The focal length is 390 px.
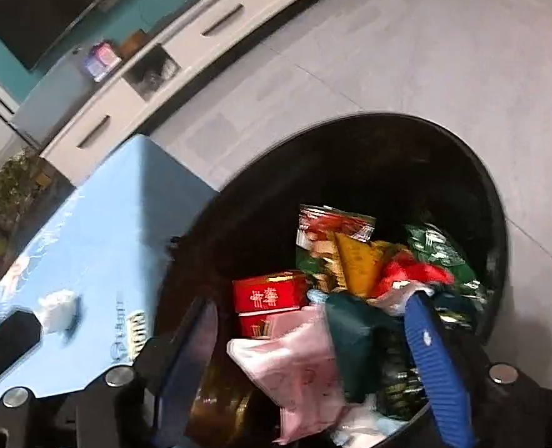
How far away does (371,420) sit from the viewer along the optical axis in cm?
22.3

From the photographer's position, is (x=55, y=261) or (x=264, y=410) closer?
(x=264, y=410)

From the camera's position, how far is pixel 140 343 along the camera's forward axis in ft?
0.820

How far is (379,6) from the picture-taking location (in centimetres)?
131.5

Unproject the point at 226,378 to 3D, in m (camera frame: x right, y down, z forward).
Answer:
(-0.036, 0.108, 0.254)

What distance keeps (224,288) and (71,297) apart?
6.59 inches

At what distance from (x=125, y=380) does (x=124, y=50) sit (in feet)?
6.275

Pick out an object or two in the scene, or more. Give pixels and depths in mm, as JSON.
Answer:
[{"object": "dark green wrapper", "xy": [358, 347], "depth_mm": 138}, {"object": "pink bag", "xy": [302, 372], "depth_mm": 180}, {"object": "tissue", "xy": [58, 306], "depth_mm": 312}, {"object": "bin", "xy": [383, 128], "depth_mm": 230}]

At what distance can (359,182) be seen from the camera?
0.926ft

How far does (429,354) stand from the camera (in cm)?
9.1

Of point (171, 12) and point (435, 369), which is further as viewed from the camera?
point (171, 12)

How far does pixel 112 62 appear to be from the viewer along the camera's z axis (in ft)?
5.372

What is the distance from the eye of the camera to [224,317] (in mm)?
286

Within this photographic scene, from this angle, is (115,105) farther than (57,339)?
Yes

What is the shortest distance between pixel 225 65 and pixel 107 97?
0.607m

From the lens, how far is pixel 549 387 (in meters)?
0.389

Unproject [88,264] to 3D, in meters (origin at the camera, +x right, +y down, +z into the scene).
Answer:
(-0.204, 0.045, 0.381)

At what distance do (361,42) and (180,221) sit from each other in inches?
42.05
